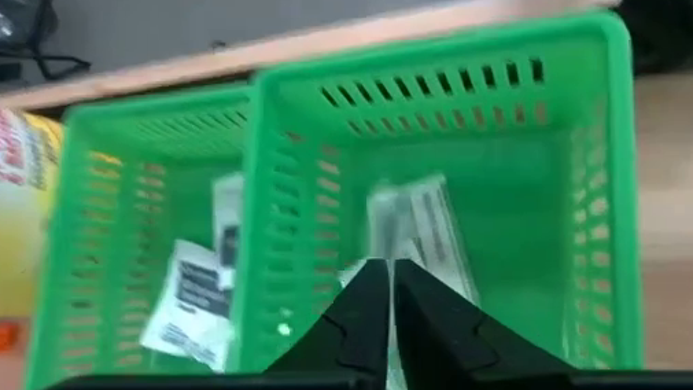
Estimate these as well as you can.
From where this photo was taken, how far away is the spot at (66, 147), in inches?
around 8.0 inches

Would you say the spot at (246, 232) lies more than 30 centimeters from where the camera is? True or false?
false

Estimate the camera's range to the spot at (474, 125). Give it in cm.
around 16.7 centimeters

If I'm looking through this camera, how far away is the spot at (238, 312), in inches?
around 5.8 inches

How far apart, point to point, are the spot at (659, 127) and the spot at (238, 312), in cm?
around 15.7 centimeters

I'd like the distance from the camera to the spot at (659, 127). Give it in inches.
around 5.9 inches

